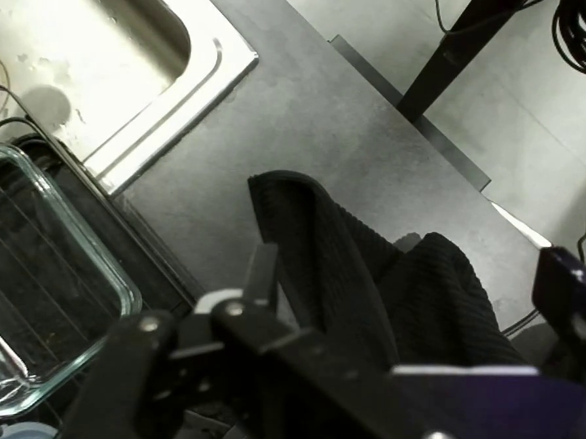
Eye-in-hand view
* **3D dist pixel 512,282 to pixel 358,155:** 199 millimetres.
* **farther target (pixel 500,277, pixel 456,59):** Pixel 456,59.
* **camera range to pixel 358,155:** 479 millimetres.
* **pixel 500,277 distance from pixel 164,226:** 334 millimetres.
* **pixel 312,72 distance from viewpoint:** 486 millimetres.
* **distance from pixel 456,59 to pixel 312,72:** 536 millimetres.
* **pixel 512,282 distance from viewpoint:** 468 millimetres.
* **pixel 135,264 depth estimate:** 428 millimetres.
